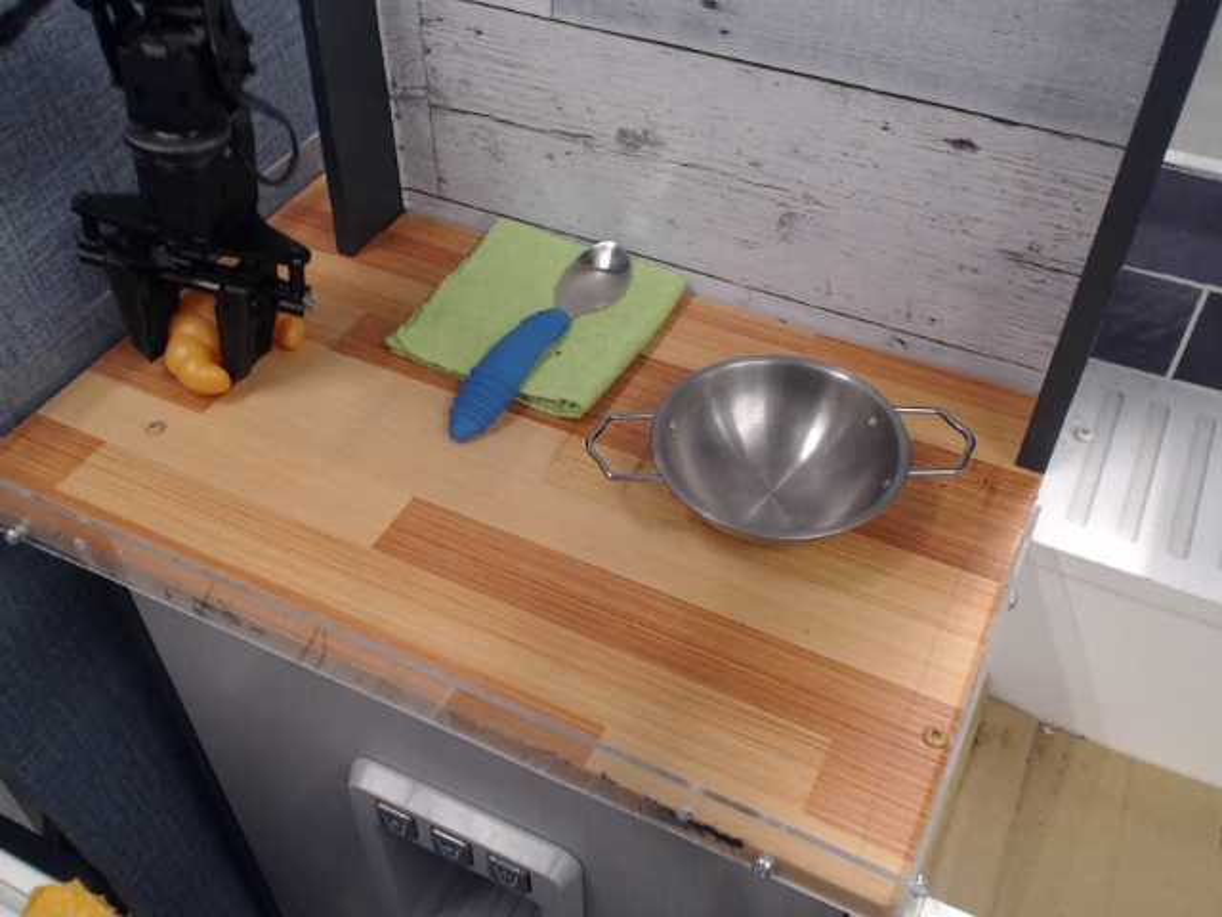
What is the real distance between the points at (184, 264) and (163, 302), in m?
0.032
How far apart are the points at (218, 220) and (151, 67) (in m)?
0.068
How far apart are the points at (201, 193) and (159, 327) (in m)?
0.086
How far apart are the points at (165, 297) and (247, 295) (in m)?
0.060
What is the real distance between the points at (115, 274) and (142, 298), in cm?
1.5
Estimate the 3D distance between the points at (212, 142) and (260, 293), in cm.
6.7
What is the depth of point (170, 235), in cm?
46.8
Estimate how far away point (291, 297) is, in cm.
48.2
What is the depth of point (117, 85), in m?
0.437
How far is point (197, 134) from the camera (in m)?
0.437
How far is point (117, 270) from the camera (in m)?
0.482
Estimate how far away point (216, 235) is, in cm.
47.2
